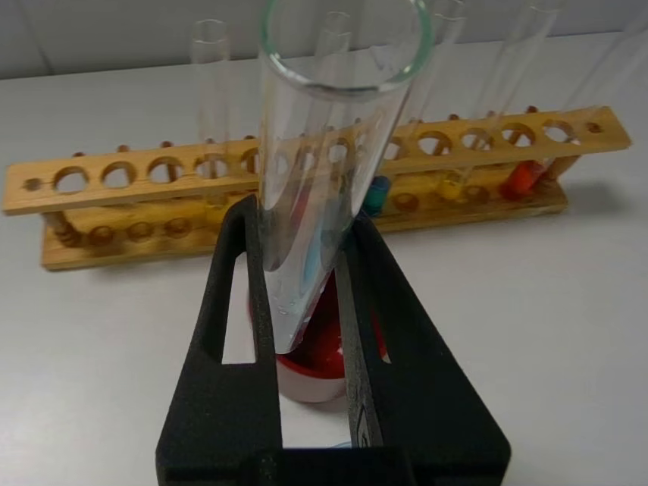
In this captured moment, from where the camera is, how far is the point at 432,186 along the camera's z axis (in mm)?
410

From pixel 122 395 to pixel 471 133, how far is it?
0.29 metres

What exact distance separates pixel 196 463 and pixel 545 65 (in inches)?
22.04

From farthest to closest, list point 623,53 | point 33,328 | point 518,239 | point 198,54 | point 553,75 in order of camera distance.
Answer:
point 553,75 → point 518,239 → point 33,328 → point 623,53 → point 198,54

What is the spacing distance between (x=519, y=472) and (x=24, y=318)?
346mm

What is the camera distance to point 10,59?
429mm

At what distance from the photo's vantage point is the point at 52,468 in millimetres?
285

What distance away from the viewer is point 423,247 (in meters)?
0.40

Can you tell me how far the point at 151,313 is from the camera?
0.34 m

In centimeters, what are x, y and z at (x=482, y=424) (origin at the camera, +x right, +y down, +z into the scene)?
(2.3, 2.6, 7.5)

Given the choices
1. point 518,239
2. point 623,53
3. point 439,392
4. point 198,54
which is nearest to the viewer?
point 439,392

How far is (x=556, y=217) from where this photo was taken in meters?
0.43

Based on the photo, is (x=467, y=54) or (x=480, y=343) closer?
(x=480, y=343)

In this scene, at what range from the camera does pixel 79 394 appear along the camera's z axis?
1.011 ft

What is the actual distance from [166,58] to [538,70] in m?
0.38

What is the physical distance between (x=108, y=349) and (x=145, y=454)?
0.245 feet

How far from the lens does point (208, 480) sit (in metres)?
0.07

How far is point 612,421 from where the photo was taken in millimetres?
348

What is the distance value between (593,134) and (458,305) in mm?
148

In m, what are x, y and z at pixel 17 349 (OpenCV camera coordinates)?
(-0.213, 0.074, 0.316)

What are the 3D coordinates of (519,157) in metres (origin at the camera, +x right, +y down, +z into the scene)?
(0.128, -0.057, 0.342)

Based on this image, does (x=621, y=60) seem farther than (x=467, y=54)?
No

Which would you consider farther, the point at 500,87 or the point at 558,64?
the point at 558,64
